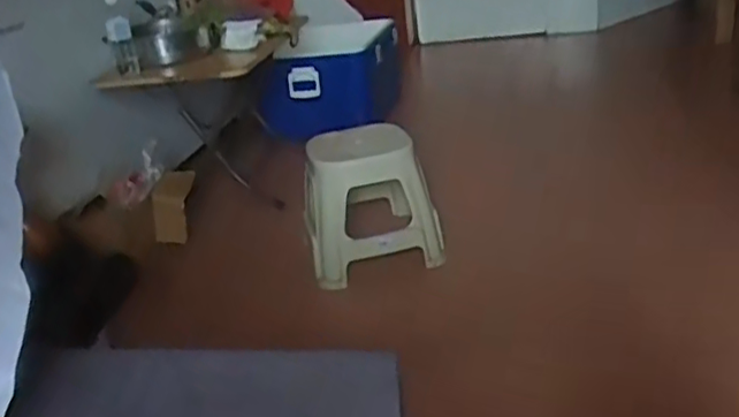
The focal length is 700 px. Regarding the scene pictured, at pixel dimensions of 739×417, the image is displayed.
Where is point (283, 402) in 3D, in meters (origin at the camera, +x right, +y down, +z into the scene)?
(-0.056, 0.128, 0.462)

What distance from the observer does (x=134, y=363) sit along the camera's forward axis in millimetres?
542

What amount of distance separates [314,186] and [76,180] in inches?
27.66

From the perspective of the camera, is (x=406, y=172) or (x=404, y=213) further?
(x=404, y=213)

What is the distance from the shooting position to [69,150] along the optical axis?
6.120 feet

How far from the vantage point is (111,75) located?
1.875 metres

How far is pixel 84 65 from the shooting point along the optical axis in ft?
6.024

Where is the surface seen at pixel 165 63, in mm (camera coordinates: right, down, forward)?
(-592, -418, 2033)

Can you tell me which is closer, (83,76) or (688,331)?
(688,331)

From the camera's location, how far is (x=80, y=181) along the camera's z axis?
1866 millimetres

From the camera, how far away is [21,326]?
49.0cm

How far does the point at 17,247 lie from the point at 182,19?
181.0 centimetres

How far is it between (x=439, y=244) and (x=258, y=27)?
34.34 inches

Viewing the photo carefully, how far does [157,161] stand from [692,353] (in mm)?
1448

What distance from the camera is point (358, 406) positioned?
449 millimetres

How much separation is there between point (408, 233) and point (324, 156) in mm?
290

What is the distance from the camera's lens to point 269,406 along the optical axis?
0.464 meters

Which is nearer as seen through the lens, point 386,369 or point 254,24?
point 386,369

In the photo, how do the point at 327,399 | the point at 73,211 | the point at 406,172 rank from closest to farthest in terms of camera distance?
the point at 327,399 → the point at 406,172 → the point at 73,211

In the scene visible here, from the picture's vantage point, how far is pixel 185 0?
87.55 inches

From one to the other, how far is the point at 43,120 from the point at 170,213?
0.387 m

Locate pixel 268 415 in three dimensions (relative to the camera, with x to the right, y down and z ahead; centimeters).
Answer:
(-6.6, 13.5, 45.8)

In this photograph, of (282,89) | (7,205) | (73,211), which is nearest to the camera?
(7,205)
